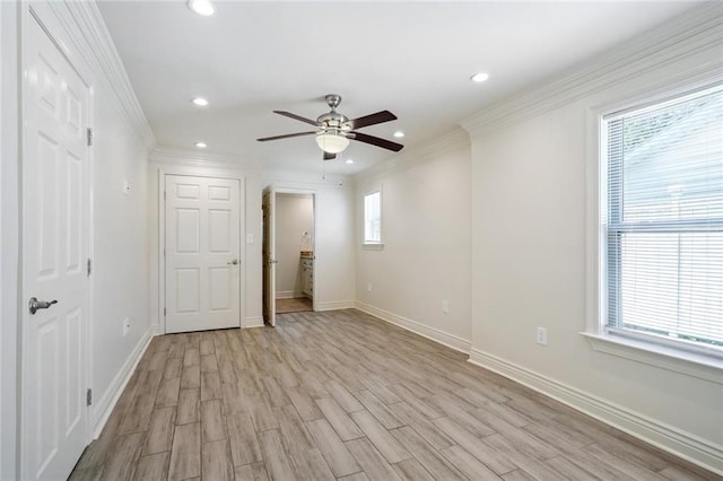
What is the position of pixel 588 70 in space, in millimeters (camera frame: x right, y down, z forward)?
(1596, -1198, 2371)

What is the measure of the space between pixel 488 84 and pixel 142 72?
2.64 m

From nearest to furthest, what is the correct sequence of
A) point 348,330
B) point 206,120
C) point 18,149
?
1. point 18,149
2. point 206,120
3. point 348,330

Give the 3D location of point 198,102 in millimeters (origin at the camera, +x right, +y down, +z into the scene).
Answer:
(-1456, -1235, 3002)

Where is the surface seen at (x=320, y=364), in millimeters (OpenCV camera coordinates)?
(-415, 1245, 3387)

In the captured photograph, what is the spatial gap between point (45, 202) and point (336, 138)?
194 cm

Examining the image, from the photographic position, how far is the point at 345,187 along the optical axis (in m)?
6.14

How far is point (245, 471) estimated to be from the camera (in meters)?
1.79

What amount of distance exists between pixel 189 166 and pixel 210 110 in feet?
5.68

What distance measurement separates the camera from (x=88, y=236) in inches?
79.1

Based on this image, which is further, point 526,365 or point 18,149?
point 526,365

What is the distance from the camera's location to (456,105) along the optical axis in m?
3.10

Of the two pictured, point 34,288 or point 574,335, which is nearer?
point 34,288

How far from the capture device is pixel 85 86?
197 cm

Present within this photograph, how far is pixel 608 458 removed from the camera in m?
1.89

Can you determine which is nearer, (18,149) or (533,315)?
(18,149)

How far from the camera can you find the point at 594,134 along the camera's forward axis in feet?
7.80

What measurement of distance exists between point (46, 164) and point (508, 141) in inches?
125

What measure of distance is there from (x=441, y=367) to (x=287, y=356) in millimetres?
1607

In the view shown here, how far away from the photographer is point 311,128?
12.1ft

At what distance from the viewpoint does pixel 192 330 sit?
463 cm

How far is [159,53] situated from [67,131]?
2.93ft

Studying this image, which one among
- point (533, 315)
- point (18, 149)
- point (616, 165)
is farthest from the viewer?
point (533, 315)
